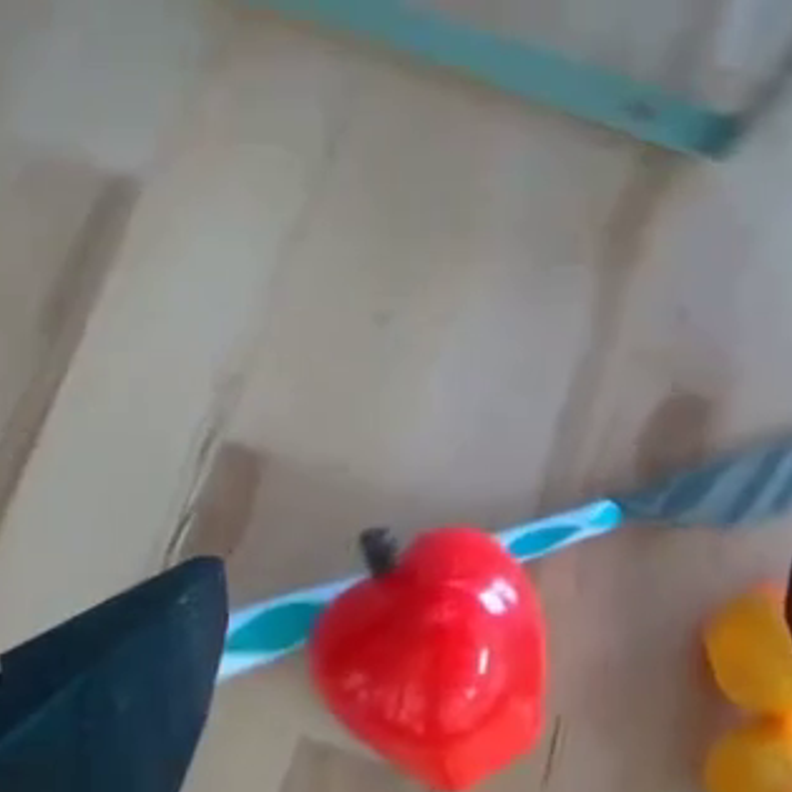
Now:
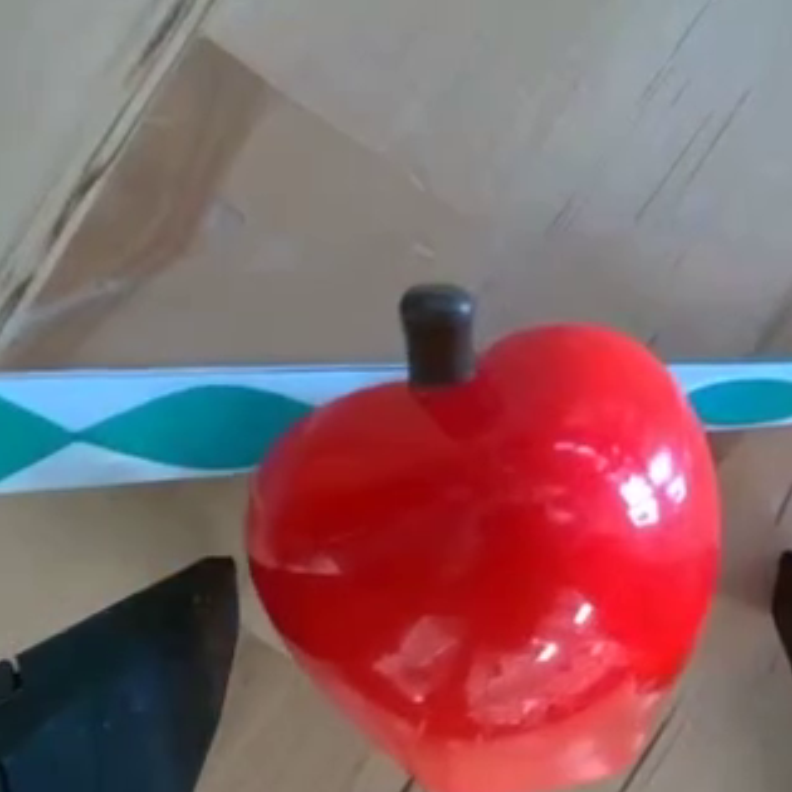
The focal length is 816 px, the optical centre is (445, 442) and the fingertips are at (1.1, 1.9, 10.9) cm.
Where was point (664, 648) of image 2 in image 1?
[526, 675]
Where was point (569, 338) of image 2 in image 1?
[440, 534]
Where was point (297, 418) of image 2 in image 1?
[321, 609]
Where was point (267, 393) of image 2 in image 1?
[306, 602]
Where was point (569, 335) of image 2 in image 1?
[440, 533]
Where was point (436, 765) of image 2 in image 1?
[437, 767]
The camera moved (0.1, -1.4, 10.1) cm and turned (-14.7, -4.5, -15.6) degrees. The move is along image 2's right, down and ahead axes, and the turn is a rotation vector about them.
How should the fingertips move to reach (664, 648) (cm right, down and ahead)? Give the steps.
Same point in image 1: (526, 675)
Lens distortion: small
Corrected for the turn = (526, 675) rotated by (14.7, 4.5, 15.6) degrees = (550, 484)
Disparity in y = 484 − 648 = -164 px
Pixels from centre = 484 − 442 = 42 px
Depth = (focal length × move down − pixels from centre × move ahead) / disparity = (816 × (-1.4) − 42 × 10.1) / (-164) = (-1142.4 − 424.2) / (-164) = -1566.6 / (-164) = 9.6 cm
Right of the camera = (x − centre x) × depth / focal length = (664 − 445) × 9.6 / 816 = 2.6 cm
Down from the camera = (y − centre y) × depth / focal length = (648 − 442) × 9.6 / 816 = 2.4 cm
Offset = (right, down, depth) − fingertips = (2.6, 2.4, 9.6) − (1.1, 1.9, 10.9) = (1.5, 0.5, -1.3) cm
Would the fingertips close on that exact spot? yes
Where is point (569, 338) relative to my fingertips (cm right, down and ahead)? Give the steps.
Same point in image 1: (440, 534)
Lens distortion: small
Corrected for the turn = (440, 534) rotated by (14.7, 4.5, 15.6) degrees = (508, 330)
Disparity in x = 508 − 569 = -61 px
Pixels from centre = 508 − 445 = 63 px
Depth = (focal length × move right − pixels from centre × move ahead) / disparity = (816 × 0.1 − 63 × 10.1) / (-61) = (81.6 − 636.3) / (-61) = -554.7 / (-61) = 9.1 cm
Right of the camera = (x − centre x) × depth / focal length = (569 − 445) × 9.1 / 816 = 1.4 cm
Down from the camera = (y − centre y) × depth / focal length = (338 − 442) × 9.1 / 816 = -1.2 cm
Offset = (right, down, depth) − fingertips = (1.4, -1.2, 9.1) − (1.1, 1.9, 10.9) = (0.3, -3.1, -1.8) cm
Would the fingertips close on that exact spot? no
